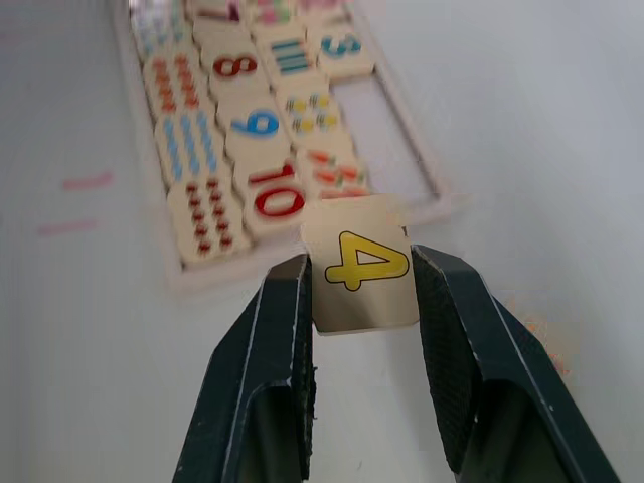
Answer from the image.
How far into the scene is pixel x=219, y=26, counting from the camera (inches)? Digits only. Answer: 8.1
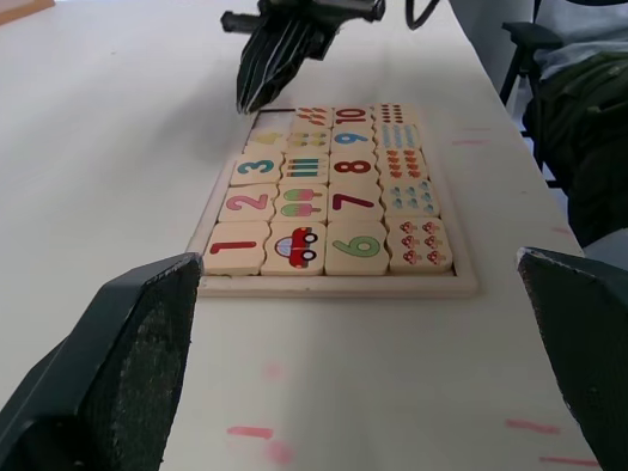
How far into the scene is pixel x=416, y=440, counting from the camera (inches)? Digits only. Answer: 6.0
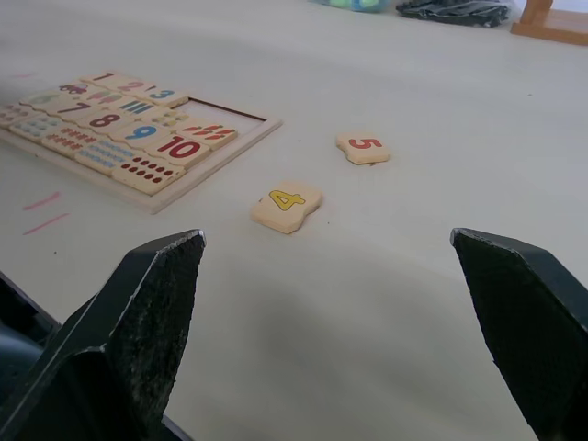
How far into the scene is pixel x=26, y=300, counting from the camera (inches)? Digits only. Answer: 5.9
